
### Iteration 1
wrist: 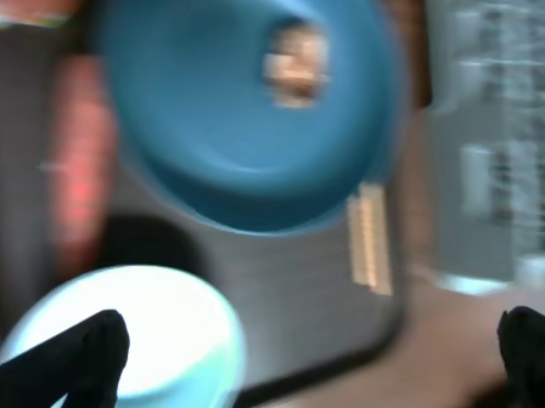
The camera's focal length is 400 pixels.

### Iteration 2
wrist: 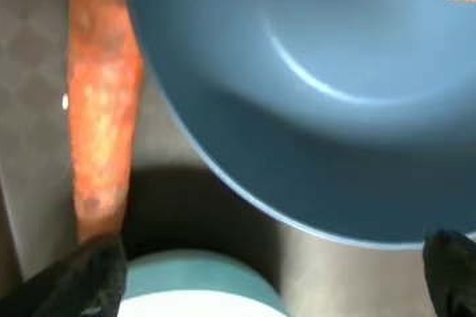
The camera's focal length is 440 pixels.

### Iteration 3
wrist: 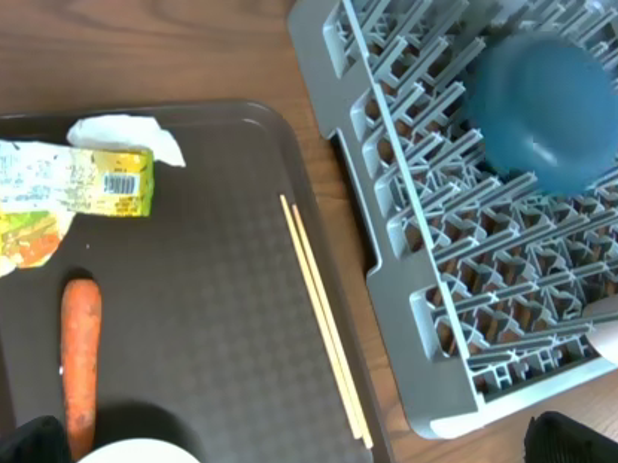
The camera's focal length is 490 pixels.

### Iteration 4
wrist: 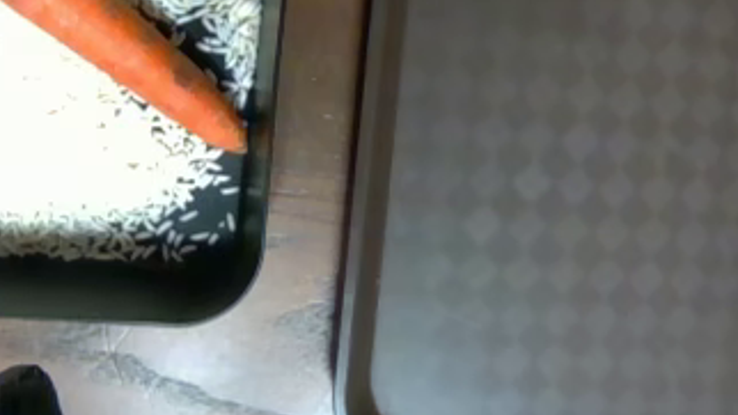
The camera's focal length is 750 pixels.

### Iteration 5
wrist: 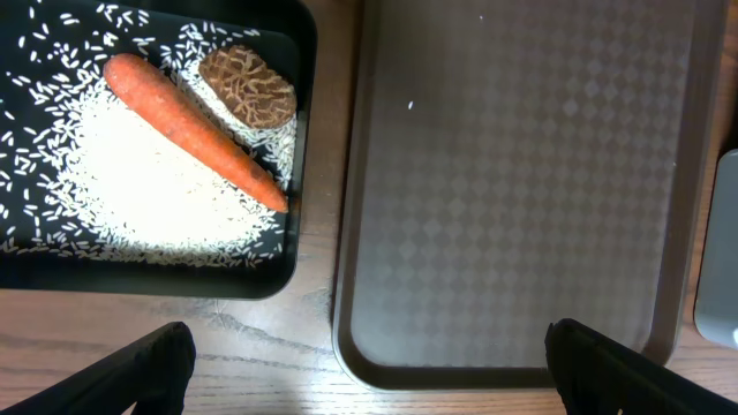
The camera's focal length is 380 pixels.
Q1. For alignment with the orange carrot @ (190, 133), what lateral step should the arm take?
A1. It's 11.1 cm left.

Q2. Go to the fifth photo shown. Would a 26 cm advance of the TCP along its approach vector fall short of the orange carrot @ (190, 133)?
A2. no

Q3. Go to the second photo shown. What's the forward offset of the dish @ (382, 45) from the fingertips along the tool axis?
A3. Around 10.7 cm forward.

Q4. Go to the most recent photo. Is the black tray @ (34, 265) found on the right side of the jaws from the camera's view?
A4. no

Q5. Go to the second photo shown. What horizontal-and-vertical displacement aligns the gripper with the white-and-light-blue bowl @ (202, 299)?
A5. 2.6 cm left and 5.9 cm down to line up with the white-and-light-blue bowl @ (202, 299).

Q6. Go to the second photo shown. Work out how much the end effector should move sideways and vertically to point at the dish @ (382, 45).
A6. It needs 4.6 cm right and 1.0 cm up.

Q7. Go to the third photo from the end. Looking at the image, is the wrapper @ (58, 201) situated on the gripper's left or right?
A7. Left, no doubt.

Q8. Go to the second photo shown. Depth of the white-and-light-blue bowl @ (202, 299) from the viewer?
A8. Somewhere near 15.3 cm.

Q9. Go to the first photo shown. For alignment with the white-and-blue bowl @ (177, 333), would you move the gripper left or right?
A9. Going by the photo, left.

